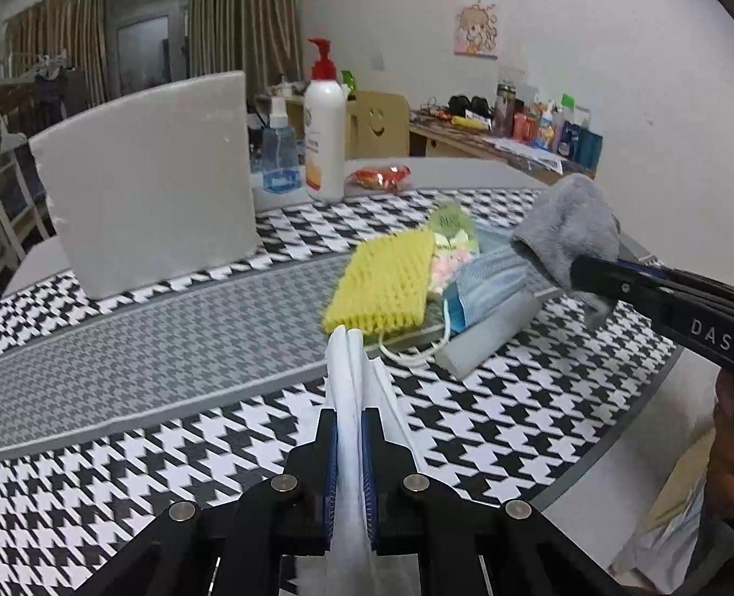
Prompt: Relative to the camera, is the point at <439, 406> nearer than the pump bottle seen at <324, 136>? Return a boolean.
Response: True

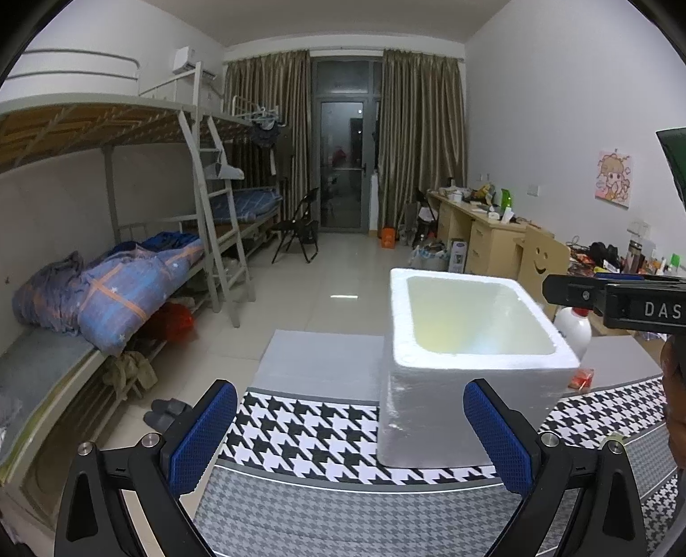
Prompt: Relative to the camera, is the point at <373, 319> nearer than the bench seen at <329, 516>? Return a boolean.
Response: False

